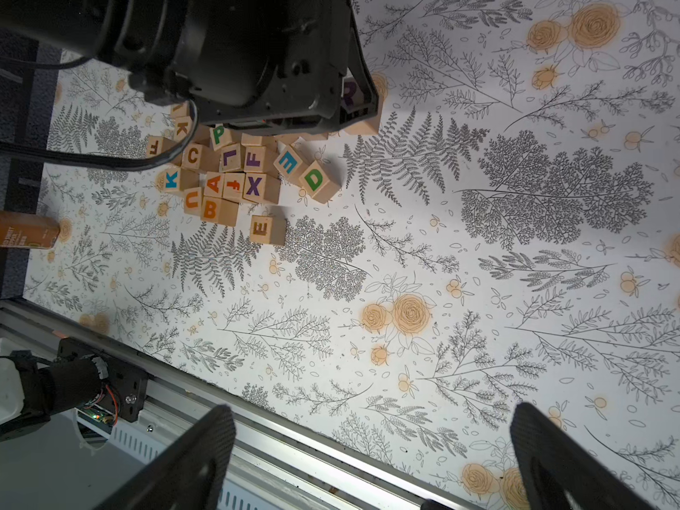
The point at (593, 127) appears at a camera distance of 234 millimeters.
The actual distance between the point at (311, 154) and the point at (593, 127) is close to 284 millimeters.
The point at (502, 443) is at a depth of 253 millimeters.
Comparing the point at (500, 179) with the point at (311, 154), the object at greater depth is the point at (311, 154).
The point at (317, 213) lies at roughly 344 millimeters from the camera.
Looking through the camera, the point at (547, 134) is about 249 millimeters away.
